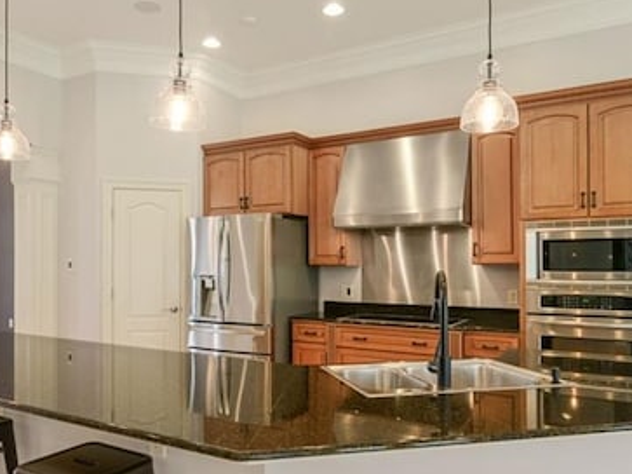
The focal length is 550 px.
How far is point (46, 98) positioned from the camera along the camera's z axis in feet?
15.5

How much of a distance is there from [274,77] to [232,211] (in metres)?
1.40

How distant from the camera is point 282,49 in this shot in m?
4.85

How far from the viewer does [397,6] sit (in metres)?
4.12

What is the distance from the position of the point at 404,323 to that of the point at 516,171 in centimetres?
135

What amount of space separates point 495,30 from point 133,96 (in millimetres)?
2974

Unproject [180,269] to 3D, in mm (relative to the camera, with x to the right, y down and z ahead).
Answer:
(-1231, 297, 4905)

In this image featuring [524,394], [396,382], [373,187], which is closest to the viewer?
[524,394]

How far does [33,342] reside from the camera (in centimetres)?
289

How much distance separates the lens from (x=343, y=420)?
145 centimetres

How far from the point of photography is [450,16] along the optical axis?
432cm

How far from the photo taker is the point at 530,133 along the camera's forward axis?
389 cm

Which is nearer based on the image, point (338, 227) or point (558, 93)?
point (558, 93)

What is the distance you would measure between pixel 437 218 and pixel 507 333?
0.96 m

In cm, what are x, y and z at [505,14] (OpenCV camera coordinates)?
(139, -163, 432)

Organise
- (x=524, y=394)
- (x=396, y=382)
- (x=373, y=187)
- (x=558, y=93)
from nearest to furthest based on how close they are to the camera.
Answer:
(x=524, y=394) → (x=396, y=382) → (x=558, y=93) → (x=373, y=187)

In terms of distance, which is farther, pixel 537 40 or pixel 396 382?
pixel 537 40

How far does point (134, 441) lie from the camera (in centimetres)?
178

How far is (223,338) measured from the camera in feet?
14.9

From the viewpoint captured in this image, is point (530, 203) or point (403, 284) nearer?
point (530, 203)

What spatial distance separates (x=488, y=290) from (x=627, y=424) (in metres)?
2.99

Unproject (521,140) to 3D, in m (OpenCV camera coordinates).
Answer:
(1.39, -0.64, 3.92)

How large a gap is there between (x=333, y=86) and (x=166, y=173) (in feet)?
5.59
